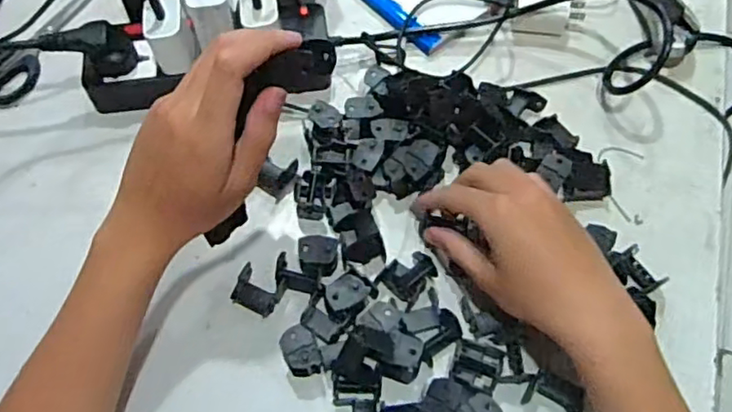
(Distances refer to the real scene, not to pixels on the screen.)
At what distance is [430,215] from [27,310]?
31.7 cm

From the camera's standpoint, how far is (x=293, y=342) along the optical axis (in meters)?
0.40

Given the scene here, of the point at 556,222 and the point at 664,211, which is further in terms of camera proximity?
the point at 664,211

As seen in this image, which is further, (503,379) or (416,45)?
(416,45)

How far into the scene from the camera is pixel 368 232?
0.45 m

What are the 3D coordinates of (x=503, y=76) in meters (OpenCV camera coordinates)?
(0.116, -0.111, 0.551)

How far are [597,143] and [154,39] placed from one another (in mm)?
355

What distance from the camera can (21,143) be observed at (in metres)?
0.51

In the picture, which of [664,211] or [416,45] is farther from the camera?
[416,45]

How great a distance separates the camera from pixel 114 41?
0.49 m

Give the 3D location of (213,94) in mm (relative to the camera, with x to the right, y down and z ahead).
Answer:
(-80, -58, 320)

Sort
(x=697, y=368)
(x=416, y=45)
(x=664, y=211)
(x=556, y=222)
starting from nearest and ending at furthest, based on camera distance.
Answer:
1. (x=556, y=222)
2. (x=697, y=368)
3. (x=664, y=211)
4. (x=416, y=45)

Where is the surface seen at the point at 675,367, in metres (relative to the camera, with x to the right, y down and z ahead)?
(0.200, 0.106, 0.427)

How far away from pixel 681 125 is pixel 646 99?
35mm

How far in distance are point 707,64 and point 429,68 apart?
9.26 inches

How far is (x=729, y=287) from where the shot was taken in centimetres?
141.9

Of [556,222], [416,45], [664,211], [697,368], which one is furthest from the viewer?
[416,45]

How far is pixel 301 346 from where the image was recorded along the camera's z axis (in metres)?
0.40

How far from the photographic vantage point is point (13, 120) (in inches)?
20.61

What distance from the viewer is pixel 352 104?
0.50 meters

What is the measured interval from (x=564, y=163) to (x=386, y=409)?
0.718ft

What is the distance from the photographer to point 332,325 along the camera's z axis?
425 millimetres

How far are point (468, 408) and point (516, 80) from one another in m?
0.29
